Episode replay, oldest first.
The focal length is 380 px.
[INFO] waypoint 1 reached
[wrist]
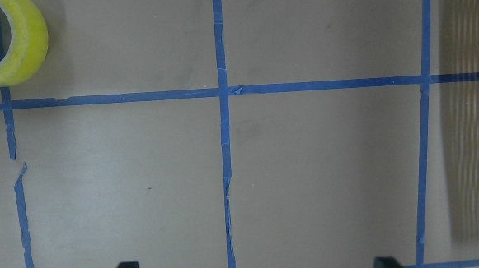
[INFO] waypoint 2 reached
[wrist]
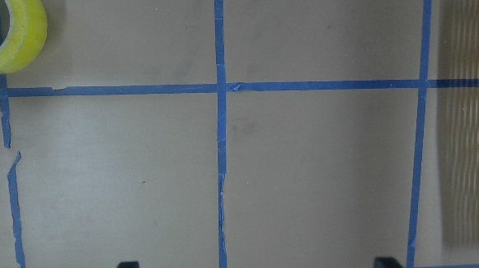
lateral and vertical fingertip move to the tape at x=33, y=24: left by 20.5 cm; up by 13.8 cm
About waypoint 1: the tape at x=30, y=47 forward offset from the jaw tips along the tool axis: 23.3 cm
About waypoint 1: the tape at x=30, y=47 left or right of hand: left
